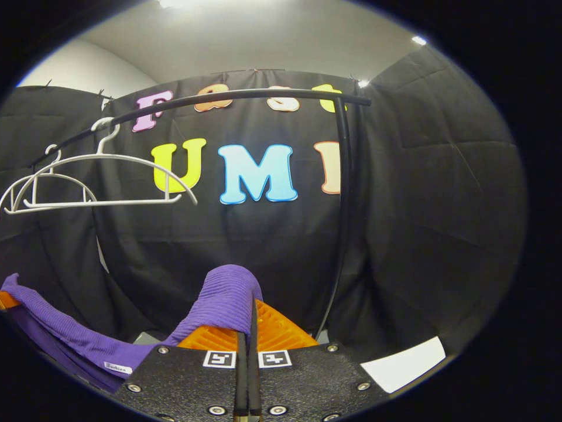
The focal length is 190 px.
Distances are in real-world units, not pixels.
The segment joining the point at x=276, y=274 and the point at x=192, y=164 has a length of 75.3 centimeters.
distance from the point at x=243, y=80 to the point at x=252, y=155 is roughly 61.4 centimeters
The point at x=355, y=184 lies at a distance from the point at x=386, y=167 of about 20.3 centimeters.
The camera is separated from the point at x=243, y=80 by 88.4 centimeters.
